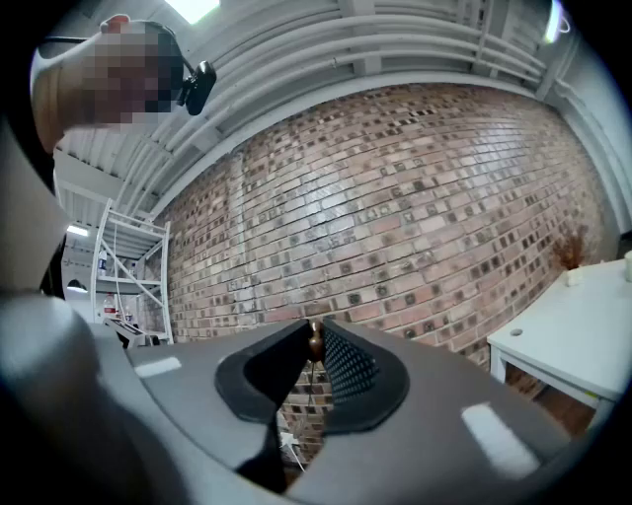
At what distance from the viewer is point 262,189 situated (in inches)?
31.04

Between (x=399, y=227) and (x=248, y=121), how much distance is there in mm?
1497

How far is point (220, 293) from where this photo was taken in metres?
0.736

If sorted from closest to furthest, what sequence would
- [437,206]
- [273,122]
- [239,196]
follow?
[437,206]
[239,196]
[273,122]

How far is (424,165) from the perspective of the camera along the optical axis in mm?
559

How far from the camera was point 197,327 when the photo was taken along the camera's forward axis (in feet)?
2.476

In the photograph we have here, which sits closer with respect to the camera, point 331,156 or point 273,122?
point 331,156

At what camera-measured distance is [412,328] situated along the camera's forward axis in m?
0.460

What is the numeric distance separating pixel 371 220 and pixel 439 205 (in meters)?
0.306

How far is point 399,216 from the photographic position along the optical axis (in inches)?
21.83

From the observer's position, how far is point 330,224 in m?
0.632

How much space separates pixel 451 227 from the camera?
482mm

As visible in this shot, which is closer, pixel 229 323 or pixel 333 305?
pixel 333 305

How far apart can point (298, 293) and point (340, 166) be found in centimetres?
62.5

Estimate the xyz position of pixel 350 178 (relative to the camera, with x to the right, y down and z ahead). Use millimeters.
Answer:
(154, -316, 650)

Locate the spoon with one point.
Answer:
[314,341]

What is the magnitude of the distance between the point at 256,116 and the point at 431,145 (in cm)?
137.0

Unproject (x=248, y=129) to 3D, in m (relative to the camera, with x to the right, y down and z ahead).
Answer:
(-0.574, -0.980, 1.004)
